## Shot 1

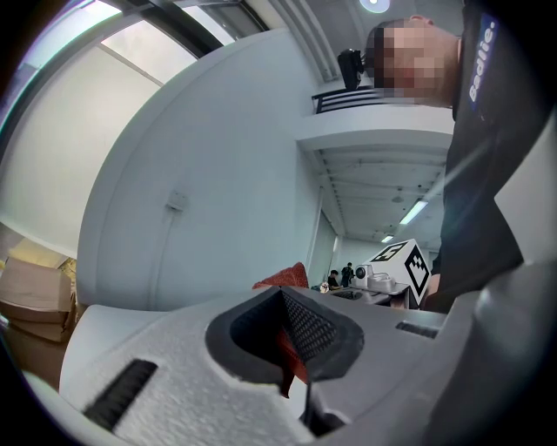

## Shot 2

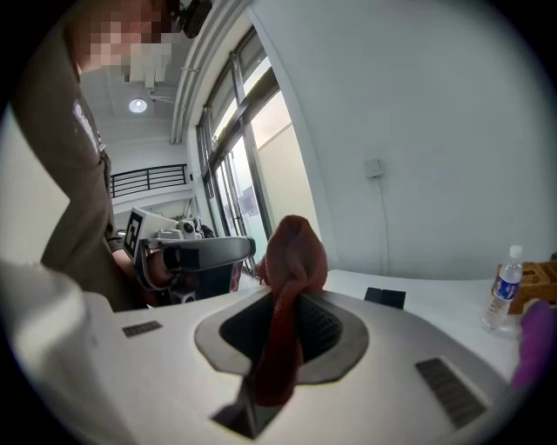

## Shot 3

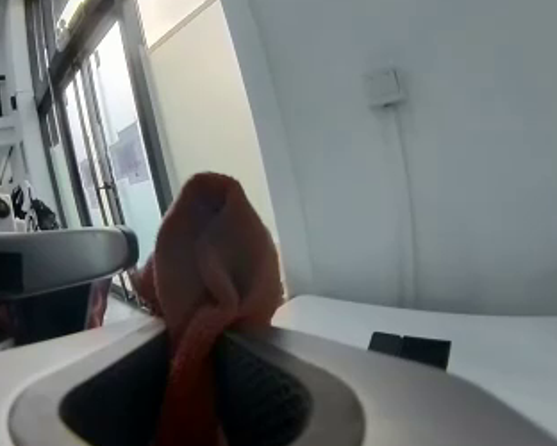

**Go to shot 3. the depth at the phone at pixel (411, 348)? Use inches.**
15.0

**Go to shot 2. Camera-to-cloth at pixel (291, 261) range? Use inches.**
3.8

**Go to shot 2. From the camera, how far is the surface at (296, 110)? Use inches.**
27.5

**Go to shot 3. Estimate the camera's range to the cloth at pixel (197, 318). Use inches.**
3.8

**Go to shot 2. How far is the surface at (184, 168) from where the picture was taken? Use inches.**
161.5

